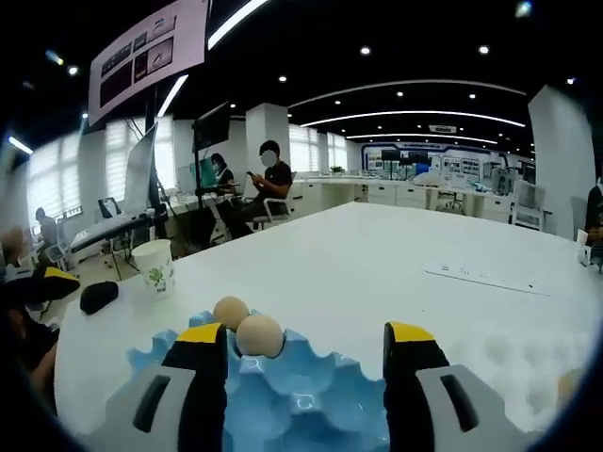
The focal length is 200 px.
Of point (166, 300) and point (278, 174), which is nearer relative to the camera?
point (166, 300)

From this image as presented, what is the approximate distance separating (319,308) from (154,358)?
20.5 centimetres

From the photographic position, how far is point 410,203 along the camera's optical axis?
2.257 m

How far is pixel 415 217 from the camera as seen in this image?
0.665 meters

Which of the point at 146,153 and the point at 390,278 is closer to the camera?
the point at 390,278

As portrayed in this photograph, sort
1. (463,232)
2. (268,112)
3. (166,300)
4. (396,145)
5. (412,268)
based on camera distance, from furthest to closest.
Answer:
(396,145)
(268,112)
(463,232)
(412,268)
(166,300)

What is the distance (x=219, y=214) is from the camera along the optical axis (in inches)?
77.58

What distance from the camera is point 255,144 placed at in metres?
4.030

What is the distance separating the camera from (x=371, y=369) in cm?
14.4

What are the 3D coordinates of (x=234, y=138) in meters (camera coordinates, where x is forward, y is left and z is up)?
(4.573, 1.853, 2.495)

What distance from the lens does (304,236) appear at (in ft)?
1.710

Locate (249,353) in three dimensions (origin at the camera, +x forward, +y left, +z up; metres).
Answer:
(0.130, 0.043, -0.093)

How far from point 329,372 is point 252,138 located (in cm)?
469.5

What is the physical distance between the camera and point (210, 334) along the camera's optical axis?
0.082m

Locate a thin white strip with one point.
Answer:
[480, 276]

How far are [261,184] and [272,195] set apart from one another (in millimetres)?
171

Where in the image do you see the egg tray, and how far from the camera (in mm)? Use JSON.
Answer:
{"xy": [301, 400], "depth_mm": 89}

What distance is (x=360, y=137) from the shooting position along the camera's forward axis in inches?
233.95

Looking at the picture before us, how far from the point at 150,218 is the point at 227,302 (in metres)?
0.409

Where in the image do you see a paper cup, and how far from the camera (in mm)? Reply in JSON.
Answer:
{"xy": [154, 266], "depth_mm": 231}
